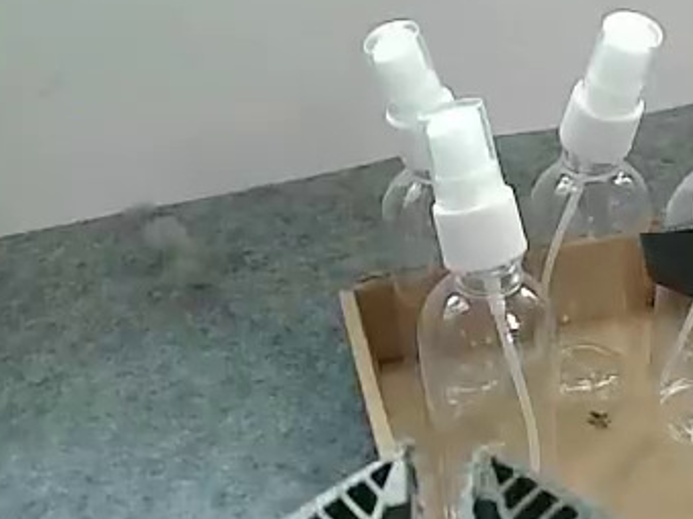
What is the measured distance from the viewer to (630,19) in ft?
0.829

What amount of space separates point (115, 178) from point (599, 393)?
0.267 metres

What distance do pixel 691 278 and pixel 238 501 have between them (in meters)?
0.179

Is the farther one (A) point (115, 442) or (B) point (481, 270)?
(A) point (115, 442)

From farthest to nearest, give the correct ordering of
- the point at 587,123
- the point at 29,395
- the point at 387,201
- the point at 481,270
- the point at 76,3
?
the point at 76,3 → the point at 29,395 → the point at 387,201 → the point at 587,123 → the point at 481,270

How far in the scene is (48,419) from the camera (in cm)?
37.4

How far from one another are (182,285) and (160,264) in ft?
0.071

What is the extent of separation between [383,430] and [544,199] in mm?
91

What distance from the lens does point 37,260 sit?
461 mm

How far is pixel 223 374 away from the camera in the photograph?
0.380 metres

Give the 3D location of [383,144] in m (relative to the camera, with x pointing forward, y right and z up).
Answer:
(0.491, 0.020, 0.060)

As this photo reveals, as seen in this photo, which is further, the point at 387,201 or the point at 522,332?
the point at 387,201

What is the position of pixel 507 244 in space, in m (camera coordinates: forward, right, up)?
(0.233, 0.041, 0.004)

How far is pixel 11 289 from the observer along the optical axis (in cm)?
44.6

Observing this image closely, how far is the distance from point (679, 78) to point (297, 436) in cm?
30.1

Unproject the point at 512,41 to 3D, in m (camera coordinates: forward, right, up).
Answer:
(0.471, 0.084, 0.110)

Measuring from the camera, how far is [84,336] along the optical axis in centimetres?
41.2

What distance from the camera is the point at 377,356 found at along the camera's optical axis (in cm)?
36.4

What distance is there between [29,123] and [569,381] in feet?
0.913

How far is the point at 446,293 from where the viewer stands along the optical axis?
0.822 feet

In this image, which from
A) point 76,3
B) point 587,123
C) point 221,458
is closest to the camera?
point 587,123

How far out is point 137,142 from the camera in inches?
18.52

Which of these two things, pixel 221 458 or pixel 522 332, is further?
pixel 221 458
